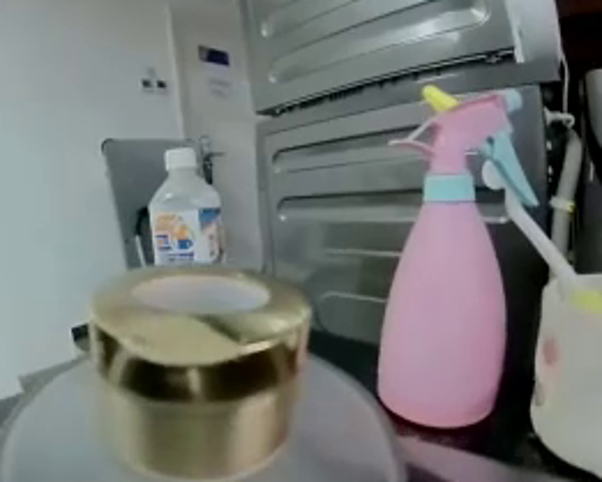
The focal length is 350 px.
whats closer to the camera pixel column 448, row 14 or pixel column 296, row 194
pixel column 448, row 14
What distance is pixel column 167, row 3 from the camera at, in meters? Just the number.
2.07
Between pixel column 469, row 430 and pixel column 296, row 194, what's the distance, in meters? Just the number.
0.53
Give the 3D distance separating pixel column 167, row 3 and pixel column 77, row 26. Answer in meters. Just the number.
0.75
